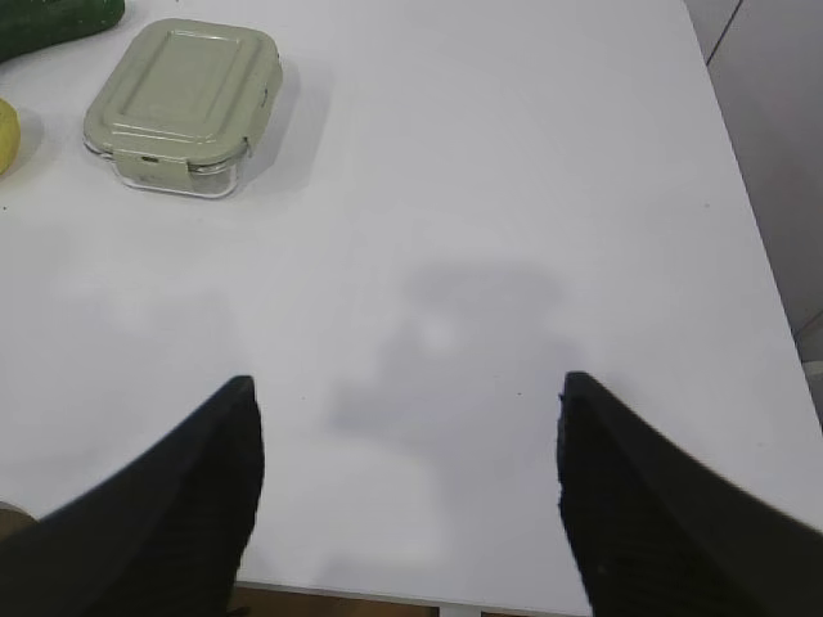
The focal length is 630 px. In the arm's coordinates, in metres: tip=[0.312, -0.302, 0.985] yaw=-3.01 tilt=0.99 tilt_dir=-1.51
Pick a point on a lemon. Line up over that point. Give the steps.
Lemon: pixel (7, 134)
Where the gripper would land: (355, 583)
Gap right in the image ≈ -0.236 m
Gap up in the image ≈ 0.268 m
Image right, in the arm's axes = (cos(yaw), sin(yaw)) = (cos(-3.01), sin(-3.01)) = (-0.991, -0.131)
Image up, in the arm's axes = (-sin(yaw), cos(yaw)) = (0.131, -0.991)
Move = gap right × image right + gap up × image up = -0.236 × (-0.991, -0.131) + 0.268 × (0.131, -0.991) = (0.269, -0.235) m
Goal = tip + move = (0.312, -0.302) + (0.269, -0.235) = (0.581, -0.537) m
Distance to move = √(0.269² + (-0.235)²) = 0.357 m
Lined up before moving (within 0.02 m)? 0.357 ≥ 0.02, so no
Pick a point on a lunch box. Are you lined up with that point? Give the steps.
Lunch box: pixel (188, 102)
Where the gripper would land: (355, 583)
Gap right in the image ≈ -0.118 m
Gap up in the image ≈ 0.278 m
Image right, in the arm's axes = (cos(yaw), sin(yaw)) = (cos(-3.01), sin(-3.01)) = (-0.991, -0.131)
Image up, in the arm's axes = (-sin(yaw), cos(yaw)) = (0.131, -0.991)
Move = gap right × image right + gap up × image up = -0.118 × (-0.991, -0.131) + 0.278 × (0.131, -0.991) = (0.153, -0.260) m
Goal = tip + move = (0.312, -0.302) + (0.153, -0.260) = (0.465, -0.562) m
Distance to move = √(0.153² + (-0.260)²) = 0.302 m
Lined up (within 0.02 m)? 0.302 ≥ 0.02, so no
